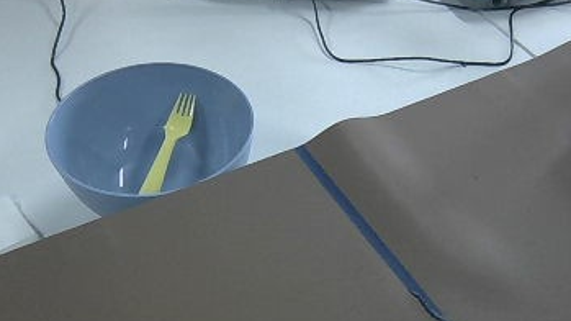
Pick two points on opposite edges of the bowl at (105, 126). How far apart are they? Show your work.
Real size ≈ 19.6 cm
Opposite edges: (53, 164), (242, 94)
Apparent size = √((242 − 53)² + (164 − 94)²) = 202 px
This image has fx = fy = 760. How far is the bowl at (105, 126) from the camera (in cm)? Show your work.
Depth = focal length × real size ÷ apparent size = 760 × 19.6 ÷ 202 = 73.7 cm
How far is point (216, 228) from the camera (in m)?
0.635
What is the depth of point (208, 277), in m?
0.602
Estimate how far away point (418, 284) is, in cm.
60.5
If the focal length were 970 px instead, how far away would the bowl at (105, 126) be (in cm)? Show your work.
Depth = focal length × real size ÷ apparent size = 970 × 19.6 ÷ 202 = 94.1 cm
